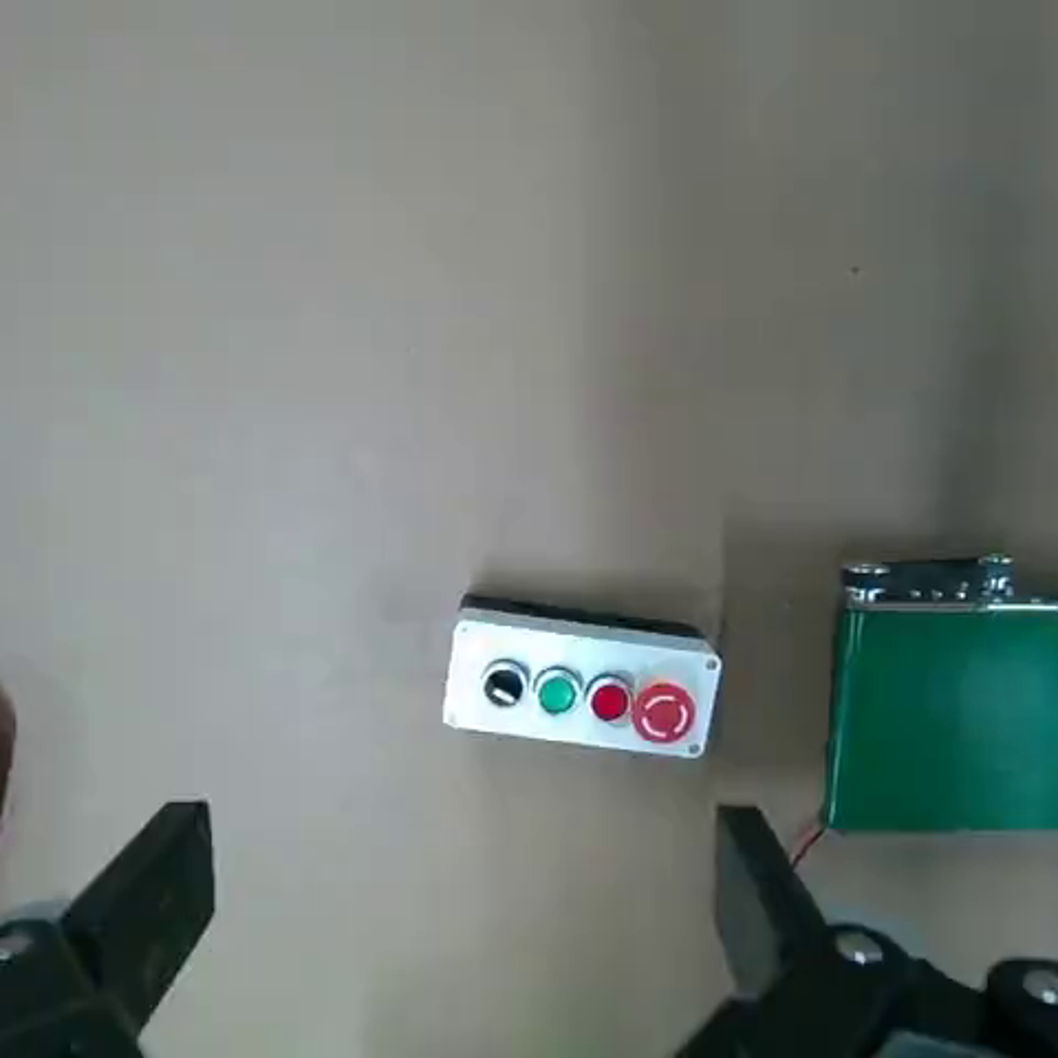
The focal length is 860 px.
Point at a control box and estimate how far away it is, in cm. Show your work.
Position in the image: (552, 673)
Edge pixels: (449, 659), (714, 695)
Apparent size = √((714 - 449)² + (695 - 659)²) = 267 px
Real size ≈ 16.9 cm
Distance from the camera = focal length · real size / apparent size = 860 · 16.9 / 267 = 54.4 cm
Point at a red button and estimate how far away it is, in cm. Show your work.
Position in the image: (666, 710)
Edge pixels: (633, 714), (693, 714)
Apparent size = 693 - 633 = 60 px
Real size ≈ 3.6 cm
Distance from the camera = focal length · real size / apparent size = 860 · 3.6 / 60 = 51.6 cm
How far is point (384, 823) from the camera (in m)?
0.628
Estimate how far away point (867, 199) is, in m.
0.553
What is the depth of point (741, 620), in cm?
60.4
